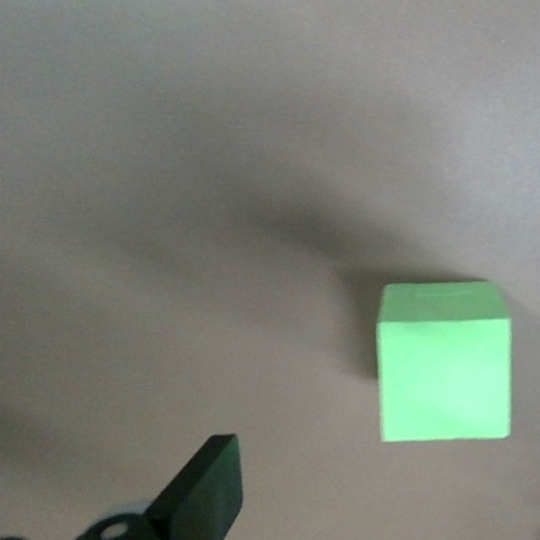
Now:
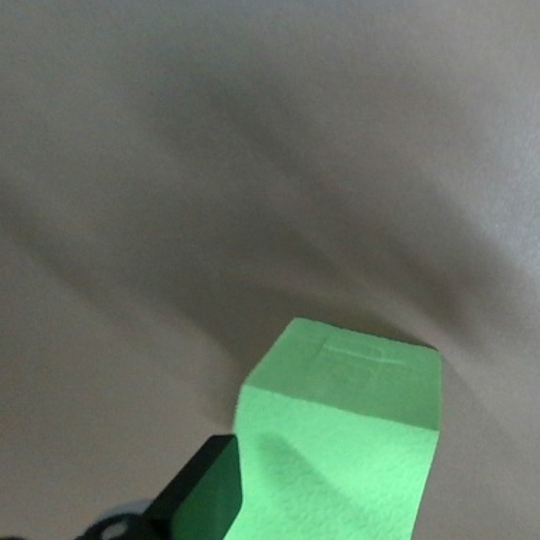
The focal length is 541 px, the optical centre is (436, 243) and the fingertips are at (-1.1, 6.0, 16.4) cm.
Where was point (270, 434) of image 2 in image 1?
[407, 346]
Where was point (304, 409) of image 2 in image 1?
[421, 327]
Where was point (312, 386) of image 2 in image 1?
[420, 313]
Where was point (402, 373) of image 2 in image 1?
[472, 297]
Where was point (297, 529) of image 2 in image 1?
[434, 408]
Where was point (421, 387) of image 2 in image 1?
[487, 301]
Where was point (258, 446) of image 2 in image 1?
[401, 355]
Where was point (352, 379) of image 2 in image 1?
[443, 306]
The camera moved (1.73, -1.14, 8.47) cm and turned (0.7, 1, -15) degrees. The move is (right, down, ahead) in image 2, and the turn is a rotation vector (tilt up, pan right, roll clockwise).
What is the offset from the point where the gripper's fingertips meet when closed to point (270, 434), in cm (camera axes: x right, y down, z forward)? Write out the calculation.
Same point in image 1: (407, 346)
Lens distortion: small
With the camera's turn undone = (407, 346) rotated by (-0.7, -1, 15) degrees = (371, 341)
Disparity in x = 371 − 270 = 101 px
Pixels from centre = 371 − 436 = -65 px
Depth = (focal length × move right − pixels from centre × move ahead) ÷ disparity = (541 × 1.73 − (-65) × 8.47) ÷ 101 = (935.93 − (-550.55)) ÷ 101 = 1486.48 ÷ 101 = 14.7 cm
Right of the camera = (x − centre x) × depth ÷ focal length = (270 − 436) × 14.7 ÷ 541 = -4.5 cm
Down from the camera = (y − centre y) × depth ÷ focal length = (434 − 243) × 14.7 ÷ 541 = 5.2 cm
From the fingertips = (right, down, depth) − fingertips = (-4.5, 5.2, 14.7) − (-1.1, 6.0, 16.4) = (-3.4, -0.8, -1.7) cm
Would closing now pinch that exact spot? maybe
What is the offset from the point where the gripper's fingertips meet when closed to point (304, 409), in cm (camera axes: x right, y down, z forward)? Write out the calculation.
Same point in image 1: (421, 327)
Lens distortion: small
With the camera's turn undone = (421, 327) rotated by (-0.7, -1, 15) degrees = (389, 326)
Disparity in x = 389 − 304 = 85 px
Pixels from centre = 389 − 436 = -47 px
Depth = (focal length × move right − pixels from centre × move ahead) ÷ disparity = (541 × 1.73 − (-47) × 8.47) ÷ 85 = (935.93 − (-398.09)) ÷ 85 = 1334.02 ÷ 85 = 15.7 cm
Right of the camera = (x − centre x) × depth ÷ focal length = (304 − 436) × 15.7 ÷ 541 = -3.8 cm
Down from the camera = (y − centre y) × depth ÷ focal length = (409 − 243) × 15.7 ÷ 541 = 4.8 cm
From the fingertips = (right, down, depth) − fingertips = (-3.8, 4.8, 15.7) − (-1.1, 6.0, 16.4) = (-2.7, -1.2, -0.7) cm
Would closing now pinch that exact spot? maybe
